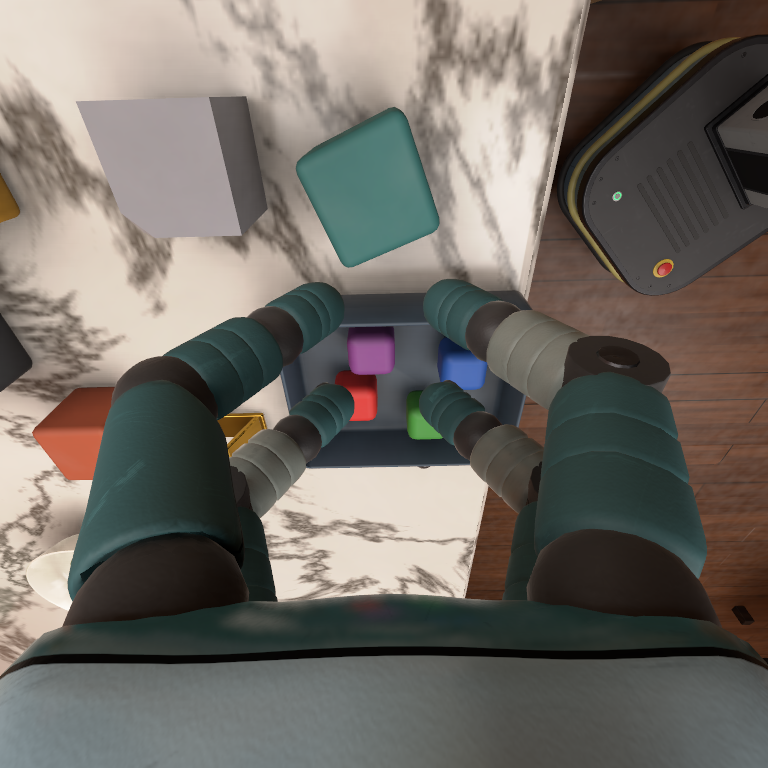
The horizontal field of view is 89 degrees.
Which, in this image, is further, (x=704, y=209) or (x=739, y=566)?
(x=739, y=566)

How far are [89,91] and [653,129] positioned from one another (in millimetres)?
1002

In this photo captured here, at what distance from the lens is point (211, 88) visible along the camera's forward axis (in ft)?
0.720

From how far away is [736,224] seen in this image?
921mm

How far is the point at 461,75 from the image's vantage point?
0.710 feet

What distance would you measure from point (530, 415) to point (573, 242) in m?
0.702

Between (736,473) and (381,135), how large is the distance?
7.874ft

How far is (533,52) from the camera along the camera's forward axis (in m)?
0.211

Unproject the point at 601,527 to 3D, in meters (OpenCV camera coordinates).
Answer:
(0.026, 0.017, 0.047)

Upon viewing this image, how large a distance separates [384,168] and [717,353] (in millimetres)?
1742

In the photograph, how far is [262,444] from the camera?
4.35 inches

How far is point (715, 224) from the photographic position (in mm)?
920

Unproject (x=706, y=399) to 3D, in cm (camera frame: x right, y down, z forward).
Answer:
(129.3, 6.2, 156.0)

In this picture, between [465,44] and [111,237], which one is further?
[111,237]

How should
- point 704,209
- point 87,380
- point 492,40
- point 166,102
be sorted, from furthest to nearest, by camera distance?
1. point 704,209
2. point 87,380
3. point 492,40
4. point 166,102

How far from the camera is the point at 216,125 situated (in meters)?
0.181

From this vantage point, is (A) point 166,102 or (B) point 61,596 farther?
(B) point 61,596

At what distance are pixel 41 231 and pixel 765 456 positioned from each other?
2504 mm

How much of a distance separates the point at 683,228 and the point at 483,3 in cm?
99.9

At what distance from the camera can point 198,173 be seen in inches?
7.54

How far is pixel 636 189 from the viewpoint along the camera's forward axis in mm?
876

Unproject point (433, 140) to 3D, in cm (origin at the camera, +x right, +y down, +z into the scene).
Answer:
(3.0, -14.7, 23.5)

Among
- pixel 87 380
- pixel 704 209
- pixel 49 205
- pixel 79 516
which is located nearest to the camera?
pixel 49 205
